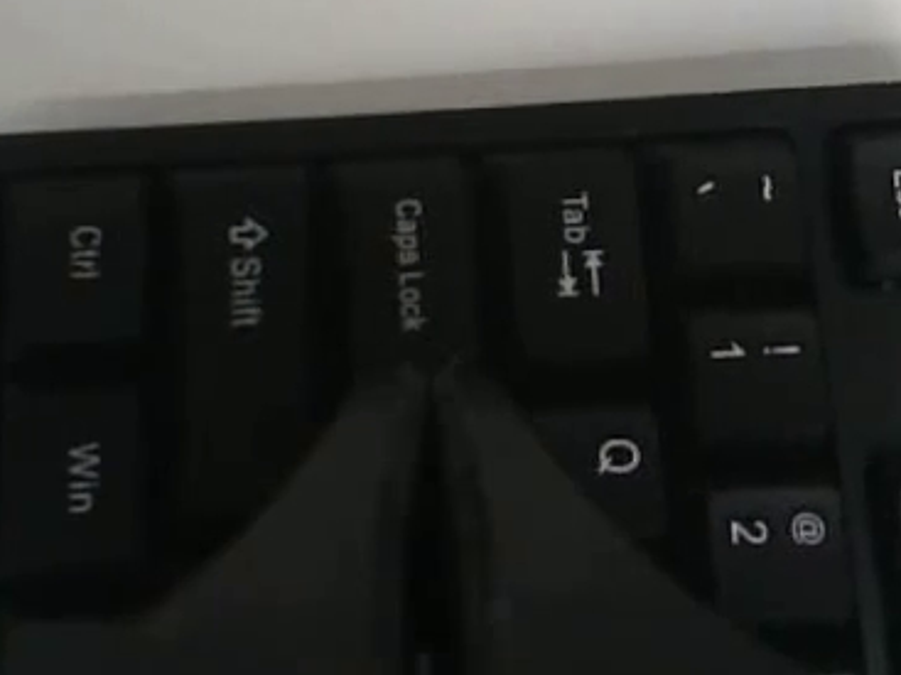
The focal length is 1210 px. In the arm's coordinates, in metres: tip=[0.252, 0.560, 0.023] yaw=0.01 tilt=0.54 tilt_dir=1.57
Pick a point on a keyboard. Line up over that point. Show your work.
Keyboard: pixel (77, 484)
Spot straight below the gripper: (417, 493)
Error right in the image ≈ -0.038 m
Error up in the image ≈ 0.002 m
Image right, in the arm's axes = (cos(yaw), sin(yaw)) = (cos(0.01), sin(0.01)) = (1.000, 0.010)
Image up, in the arm's axes = (-sin(yaw), cos(yaw)) = (-0.010, 1.000)
Move = error right × image right + error up × image up = -0.038 × (1.000, 0.010) + 0.002 × (-0.010, 1.000) = (-0.038, 0.002) m
New position = tip + move = (0.252, 0.560) + (-0.038, 0.002) = (0.214, 0.562) m
Length of the move = √((-0.038)² + 0.002²) = 0.038 m
Lined up to begin with (within 0.02 m)? 0.038 ≥ 0.02, so no
